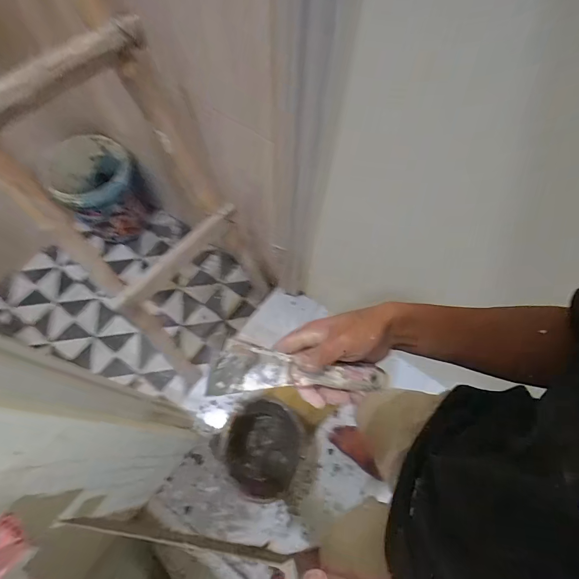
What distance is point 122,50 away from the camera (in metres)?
0.768

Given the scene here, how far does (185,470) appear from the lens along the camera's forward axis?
123.7 centimetres

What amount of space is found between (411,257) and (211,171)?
605mm

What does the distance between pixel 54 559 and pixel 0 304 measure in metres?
0.987

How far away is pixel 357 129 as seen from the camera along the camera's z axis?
556 millimetres

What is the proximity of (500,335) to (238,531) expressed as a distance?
115.2cm

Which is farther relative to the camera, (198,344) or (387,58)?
(198,344)

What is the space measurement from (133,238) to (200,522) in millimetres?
1175

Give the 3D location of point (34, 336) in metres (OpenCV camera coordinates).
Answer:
(-1.009, 0.184, 1.419)

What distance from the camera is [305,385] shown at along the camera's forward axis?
0.386 meters

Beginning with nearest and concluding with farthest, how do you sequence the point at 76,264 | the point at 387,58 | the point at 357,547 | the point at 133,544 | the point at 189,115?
the point at 387,58
the point at 357,547
the point at 189,115
the point at 133,544
the point at 76,264

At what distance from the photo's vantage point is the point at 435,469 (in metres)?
0.400

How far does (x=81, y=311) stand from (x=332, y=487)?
122.4cm

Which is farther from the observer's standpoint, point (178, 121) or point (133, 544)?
point (133, 544)

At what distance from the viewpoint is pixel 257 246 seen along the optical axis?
1.280 m

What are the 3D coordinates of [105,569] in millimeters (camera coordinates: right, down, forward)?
(-544, 825, 1057)

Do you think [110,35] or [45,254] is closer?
[110,35]

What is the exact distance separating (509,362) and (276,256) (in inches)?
38.20

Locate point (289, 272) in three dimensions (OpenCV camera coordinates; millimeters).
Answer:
(-1, -68, 1393)

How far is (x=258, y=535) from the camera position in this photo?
3.880 feet

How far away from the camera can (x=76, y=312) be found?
1.521 metres

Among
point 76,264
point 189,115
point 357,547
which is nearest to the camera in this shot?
point 357,547

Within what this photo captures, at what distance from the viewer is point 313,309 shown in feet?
4.938
